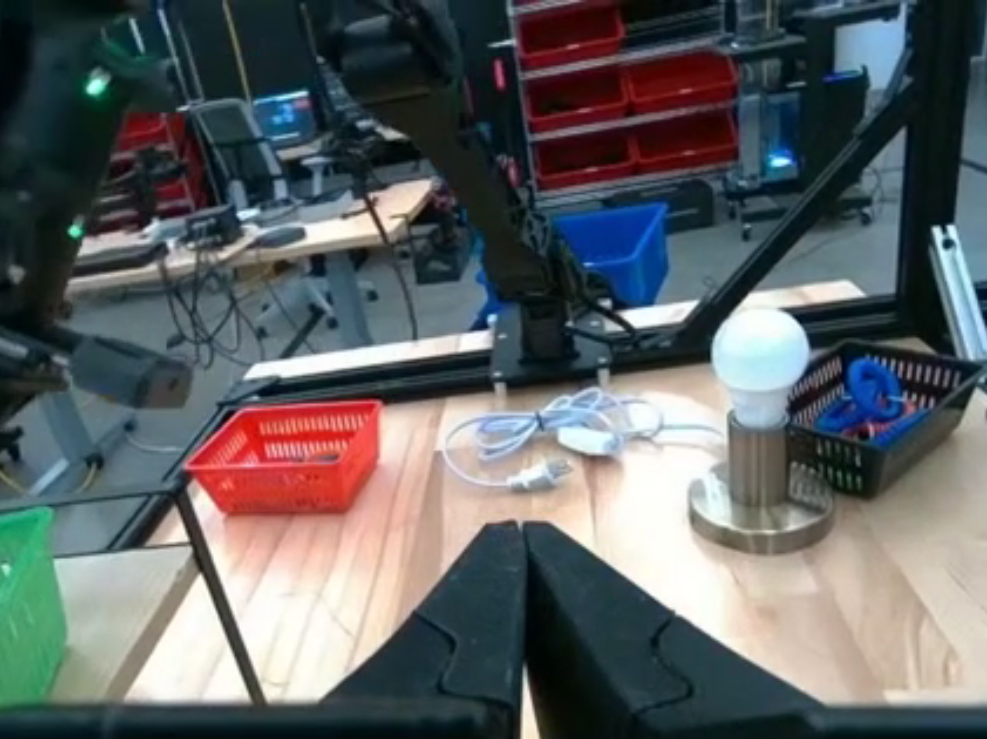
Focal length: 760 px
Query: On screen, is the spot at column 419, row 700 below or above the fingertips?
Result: below
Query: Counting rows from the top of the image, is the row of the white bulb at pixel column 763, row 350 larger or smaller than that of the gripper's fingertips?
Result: smaller
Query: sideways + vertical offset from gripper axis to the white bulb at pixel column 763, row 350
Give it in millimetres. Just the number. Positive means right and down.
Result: (182, 60)
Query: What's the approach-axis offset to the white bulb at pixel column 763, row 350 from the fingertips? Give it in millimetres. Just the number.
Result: 366
